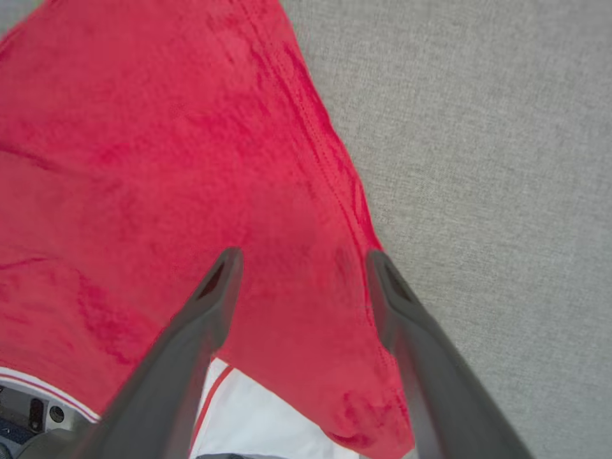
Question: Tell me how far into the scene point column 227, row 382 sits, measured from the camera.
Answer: 189 mm

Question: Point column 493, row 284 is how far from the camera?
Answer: 185 mm

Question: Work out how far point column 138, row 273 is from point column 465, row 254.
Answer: 187 mm

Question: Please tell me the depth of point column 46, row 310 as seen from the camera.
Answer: 175 mm

